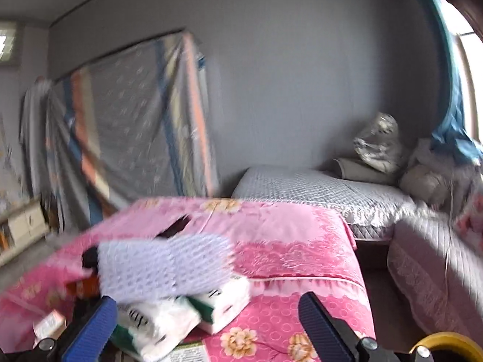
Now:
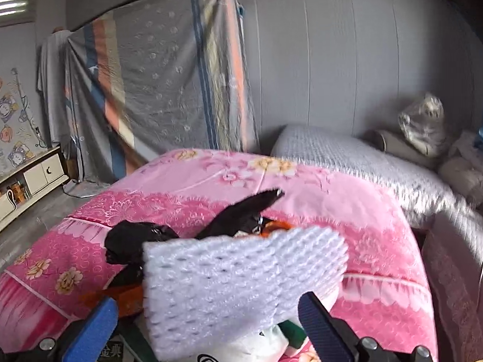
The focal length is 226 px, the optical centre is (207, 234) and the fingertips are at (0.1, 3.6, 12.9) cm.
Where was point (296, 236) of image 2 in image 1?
[187, 238]
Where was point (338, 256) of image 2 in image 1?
[220, 251]
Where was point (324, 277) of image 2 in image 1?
[209, 264]
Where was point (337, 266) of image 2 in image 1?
[222, 258]
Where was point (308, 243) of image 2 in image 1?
[195, 241]
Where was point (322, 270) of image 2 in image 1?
[206, 258]
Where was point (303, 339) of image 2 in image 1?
[211, 312]
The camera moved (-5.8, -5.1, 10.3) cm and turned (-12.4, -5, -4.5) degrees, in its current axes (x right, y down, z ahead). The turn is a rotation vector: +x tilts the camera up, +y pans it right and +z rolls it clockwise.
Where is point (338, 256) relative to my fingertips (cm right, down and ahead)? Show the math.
Match in image 1: (220, 251)
Lens distortion: too large to triangulate
Estimated depth ≈ 14.5 cm
Right of the camera ≈ 9.6 cm
Down from the camera ≈ 1.7 cm
From the fingertips = (right, down, depth) - fingertips = (9.6, 1.7, 14.5) - (0.1, 3.6, 12.9) = (9.5, -1.9, 1.6) cm
Between the fingers? no
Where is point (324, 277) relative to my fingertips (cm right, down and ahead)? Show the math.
Match in image 1: (209, 264)
Lens distortion: too large to triangulate
Estimated depth ≈ 13.9 cm
Right of the camera ≈ 8.1 cm
Down from the camera ≈ 3.0 cm
From the fingertips = (right, down, depth) - fingertips = (8.1, 3.0, 13.9) - (0.1, 3.6, 12.9) = (8.0, -0.6, 1.0) cm
Between the fingers? no
